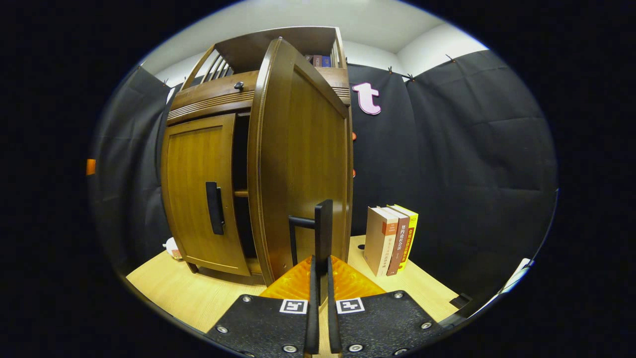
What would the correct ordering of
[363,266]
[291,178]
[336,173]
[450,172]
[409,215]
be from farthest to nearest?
[450,172] → [363,266] → [409,215] → [336,173] → [291,178]

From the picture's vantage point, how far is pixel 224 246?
1.267 feet

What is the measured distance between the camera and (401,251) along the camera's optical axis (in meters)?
0.480

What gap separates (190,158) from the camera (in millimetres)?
340

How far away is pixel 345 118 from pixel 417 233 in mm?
1112

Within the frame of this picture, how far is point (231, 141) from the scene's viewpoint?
0.358m

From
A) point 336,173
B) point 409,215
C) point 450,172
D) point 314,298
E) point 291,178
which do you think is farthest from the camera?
point 450,172

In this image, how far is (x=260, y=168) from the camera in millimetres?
129

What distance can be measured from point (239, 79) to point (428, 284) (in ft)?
3.282

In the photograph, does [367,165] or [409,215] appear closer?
[409,215]

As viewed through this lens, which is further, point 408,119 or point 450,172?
point 408,119

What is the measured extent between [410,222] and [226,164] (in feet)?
1.977

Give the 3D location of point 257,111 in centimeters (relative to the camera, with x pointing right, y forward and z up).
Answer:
(-5.7, 12.4, 7.4)

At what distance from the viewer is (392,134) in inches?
39.16

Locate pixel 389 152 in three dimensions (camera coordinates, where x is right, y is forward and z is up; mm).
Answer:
(484, 1002, 232)

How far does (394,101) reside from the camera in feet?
3.219

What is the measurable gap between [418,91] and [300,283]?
1.511m

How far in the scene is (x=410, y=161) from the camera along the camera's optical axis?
3.312 ft

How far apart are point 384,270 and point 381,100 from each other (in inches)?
47.25

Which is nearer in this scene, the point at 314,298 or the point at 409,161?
the point at 314,298

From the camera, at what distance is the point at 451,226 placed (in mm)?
700

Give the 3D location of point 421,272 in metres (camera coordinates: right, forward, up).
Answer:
(0.423, 0.460, -0.421)

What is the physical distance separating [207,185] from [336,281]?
0.380m
